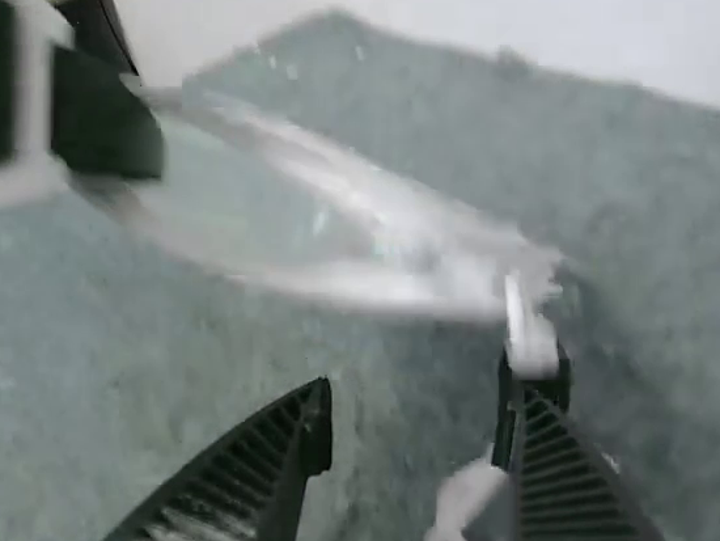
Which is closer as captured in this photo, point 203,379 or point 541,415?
point 541,415

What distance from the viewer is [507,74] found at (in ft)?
1.476

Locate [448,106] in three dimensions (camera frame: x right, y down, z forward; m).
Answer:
(0.066, -0.122, 0.439)

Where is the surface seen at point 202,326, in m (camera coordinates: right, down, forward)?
(-0.087, 0.031, 0.331)

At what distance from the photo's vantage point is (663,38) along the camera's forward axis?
381 millimetres

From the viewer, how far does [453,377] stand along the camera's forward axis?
0.874 ft

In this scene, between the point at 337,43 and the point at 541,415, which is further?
the point at 337,43

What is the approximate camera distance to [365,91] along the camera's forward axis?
18.80 inches

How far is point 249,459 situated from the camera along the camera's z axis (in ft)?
0.332

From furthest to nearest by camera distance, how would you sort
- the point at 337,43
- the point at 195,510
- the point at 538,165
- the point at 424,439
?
1. the point at 337,43
2. the point at 538,165
3. the point at 424,439
4. the point at 195,510

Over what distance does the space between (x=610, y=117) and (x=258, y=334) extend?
0.873ft

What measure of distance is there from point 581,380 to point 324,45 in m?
0.418

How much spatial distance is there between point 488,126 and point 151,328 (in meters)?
0.256

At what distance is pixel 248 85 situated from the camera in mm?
520

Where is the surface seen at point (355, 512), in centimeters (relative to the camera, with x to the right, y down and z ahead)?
(-0.2, 9.6, 23.5)

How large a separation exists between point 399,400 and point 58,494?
0.160 metres

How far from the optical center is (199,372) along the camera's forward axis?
1.002 ft

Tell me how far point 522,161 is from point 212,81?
1.002 feet

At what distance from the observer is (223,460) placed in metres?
0.099

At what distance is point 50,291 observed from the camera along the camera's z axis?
375mm

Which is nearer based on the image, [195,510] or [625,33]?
[195,510]

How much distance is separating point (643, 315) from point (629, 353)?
24 mm

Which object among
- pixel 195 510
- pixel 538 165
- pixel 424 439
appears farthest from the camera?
pixel 538 165
